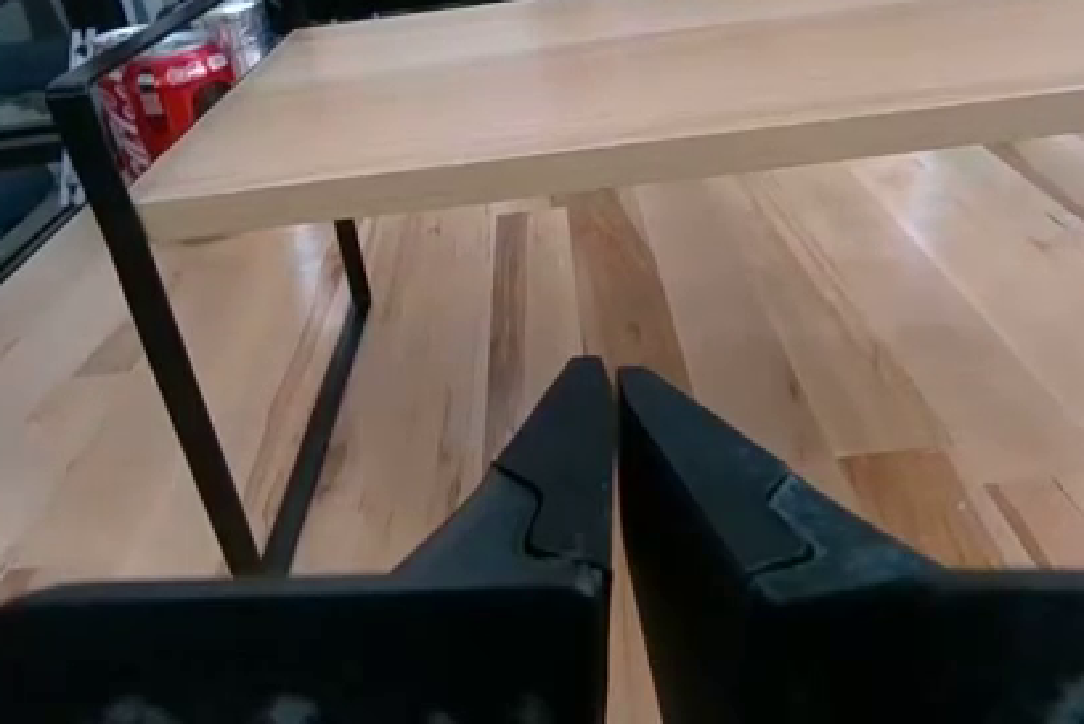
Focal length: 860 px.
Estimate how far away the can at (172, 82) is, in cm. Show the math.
True size ≈ 6.2 cm
Edges: (137, 114), (214, 45)
Size in the image = √((214 − 137)² + (114 − 45)²) = 103 px
Distance = focal length × true size / size in the image = 860 × 6.2 / 103 = 51.8 cm
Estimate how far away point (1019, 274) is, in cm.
41.1
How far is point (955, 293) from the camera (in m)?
0.405
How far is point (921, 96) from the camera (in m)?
0.221
